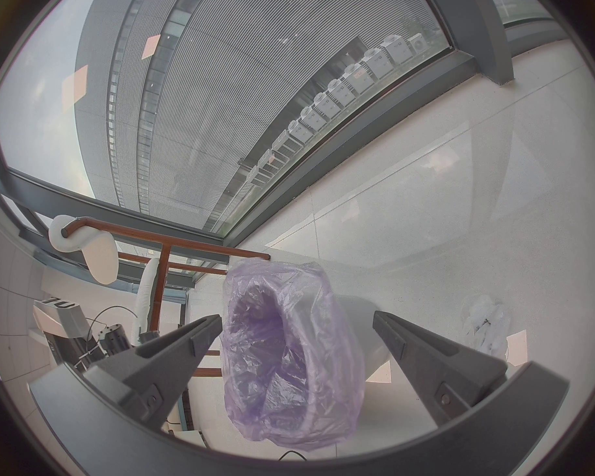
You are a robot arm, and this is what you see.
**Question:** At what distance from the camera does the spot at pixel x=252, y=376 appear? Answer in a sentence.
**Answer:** In camera coordinates, the spot at pixel x=252, y=376 has a depth of 23.3 cm.

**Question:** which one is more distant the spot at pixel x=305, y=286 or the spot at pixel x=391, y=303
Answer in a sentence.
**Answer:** Of the spot at pixel x=305, y=286 and the spot at pixel x=391, y=303, the camera is farther from the spot at pixel x=391, y=303.

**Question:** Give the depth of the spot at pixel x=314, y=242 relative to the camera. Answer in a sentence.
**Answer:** The distance between the lens and the spot at pixel x=314, y=242 is 49.2 cm.

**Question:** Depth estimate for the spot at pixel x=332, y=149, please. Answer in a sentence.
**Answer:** The spot at pixel x=332, y=149 is at a depth of 44.8 cm.

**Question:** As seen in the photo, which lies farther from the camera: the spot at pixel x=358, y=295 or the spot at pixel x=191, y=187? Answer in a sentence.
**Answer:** Between the spot at pixel x=191, y=187 and the spot at pixel x=358, y=295, the one that lies farther from the camera is the spot at pixel x=191, y=187.

